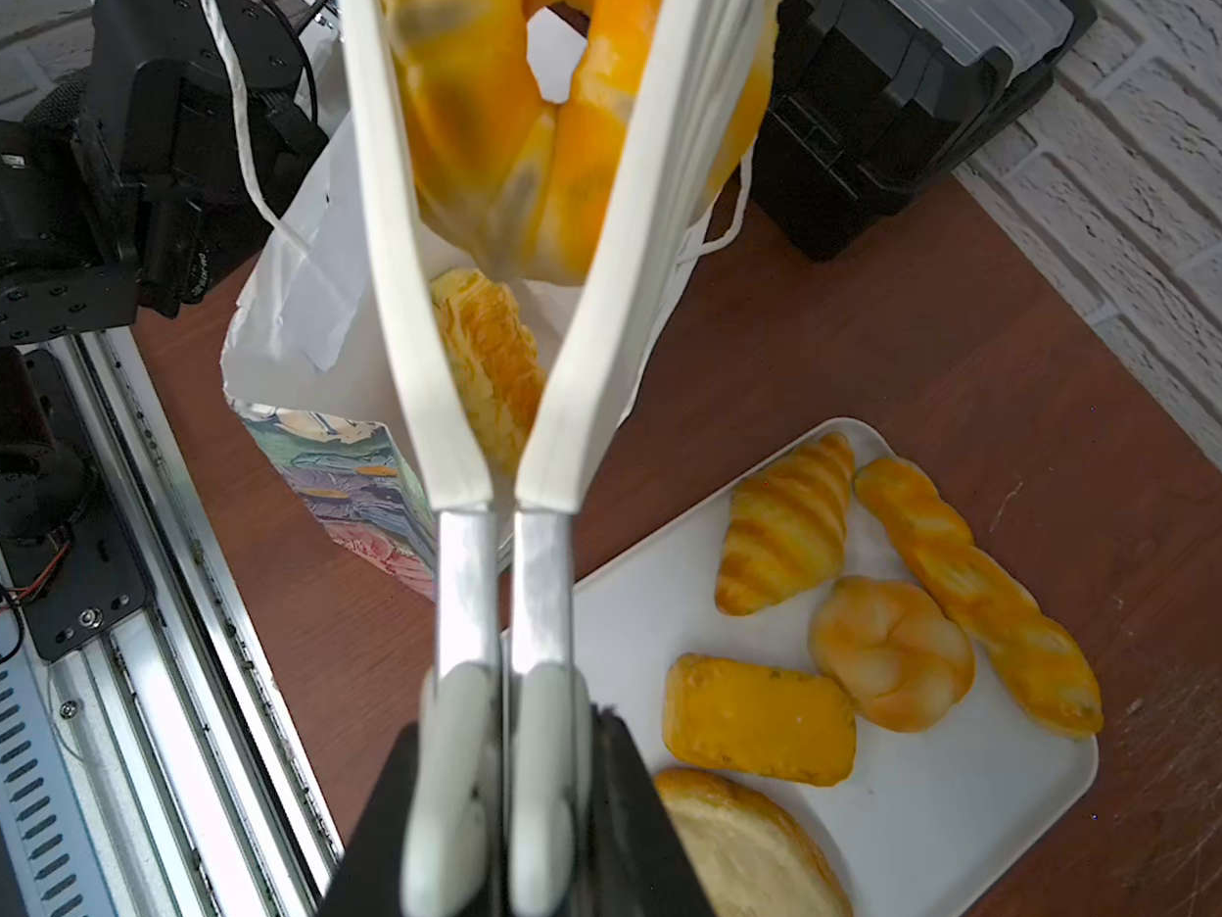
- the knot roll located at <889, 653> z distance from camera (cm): 42.1
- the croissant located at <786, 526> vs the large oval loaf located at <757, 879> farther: croissant
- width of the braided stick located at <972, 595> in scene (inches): 1.8
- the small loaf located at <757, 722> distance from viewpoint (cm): 39.3
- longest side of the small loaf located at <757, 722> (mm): 114
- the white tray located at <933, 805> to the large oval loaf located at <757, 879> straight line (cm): 16.0
